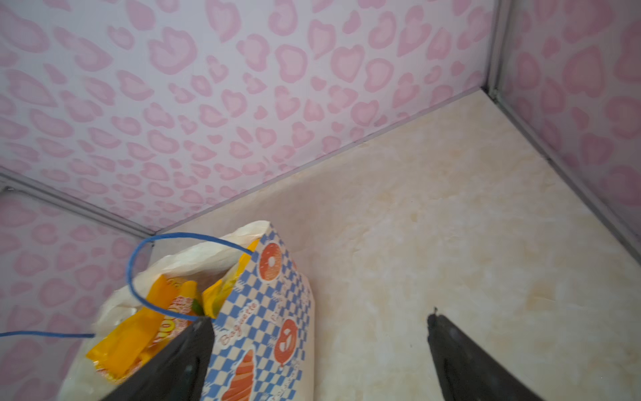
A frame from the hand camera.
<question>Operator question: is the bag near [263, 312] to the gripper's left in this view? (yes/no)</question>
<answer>yes</answer>
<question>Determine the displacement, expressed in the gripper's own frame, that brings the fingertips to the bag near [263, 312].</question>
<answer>67 mm to the left, then 156 mm down, then 132 mm forward</answer>
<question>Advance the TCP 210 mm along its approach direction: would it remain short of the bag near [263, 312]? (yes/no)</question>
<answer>no</answer>
